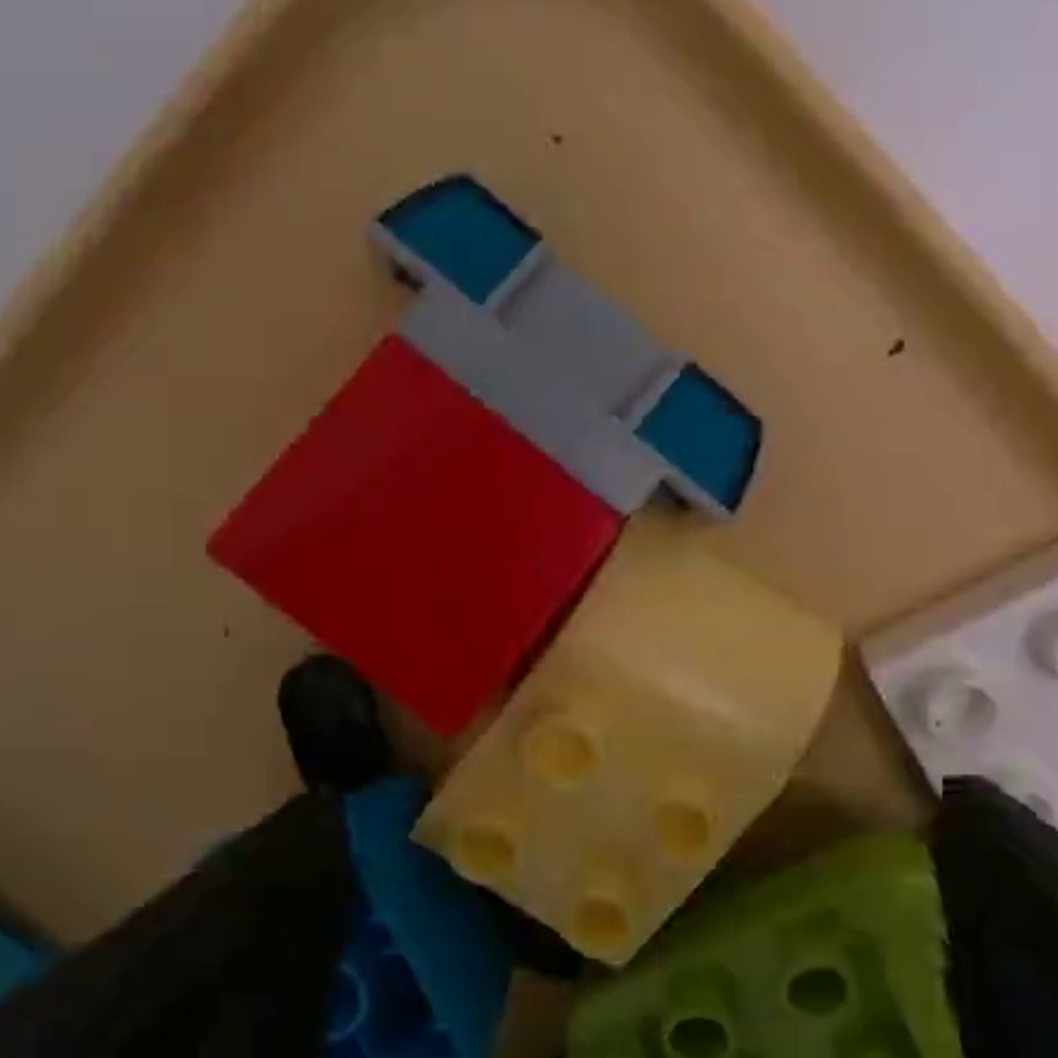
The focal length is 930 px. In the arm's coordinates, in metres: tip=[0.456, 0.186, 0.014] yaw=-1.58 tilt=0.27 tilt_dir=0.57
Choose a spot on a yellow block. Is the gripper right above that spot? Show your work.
Yellow block: pixel (655, 714)
Where the gripper would land: (660, 776)
Error right in the picture ≈ 0.000 m
Error up in the picture ≈ 0.008 m
Picture right, in the arm's axes = (cos(yaw), sin(yaw)) = (cos(-1.58), sin(-1.58)) = (-0.009, -1.000)
Picture up, in the arm's axes = (-sin(yaw), cos(yaw)) = (1.000, -0.009)
Move = error right * picture right + error up * picture up = 0.000 * (-0.009, -1.000) + 0.008 * (1.000, -0.009) = (0.008, 0.000) m
Target = tip + move = (0.456, 0.186) + (0.008, 0.000) = (0.464, 0.186) m
Distance to move = sqrt(0.008^2 + 0.000^2) = 0.008 m
Lined up (within 0.02 m)? 0.008 < 0.02, so yes
